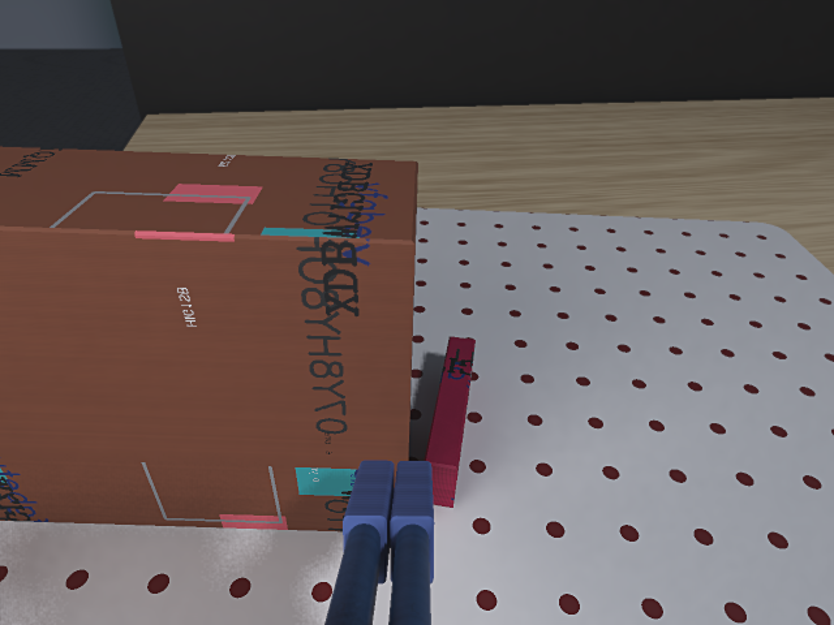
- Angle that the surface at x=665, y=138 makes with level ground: 0 degrees
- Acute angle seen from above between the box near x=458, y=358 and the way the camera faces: 9 degrees
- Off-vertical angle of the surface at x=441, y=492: 0 degrees
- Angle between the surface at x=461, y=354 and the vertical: 90 degrees
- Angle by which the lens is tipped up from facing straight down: 54 degrees
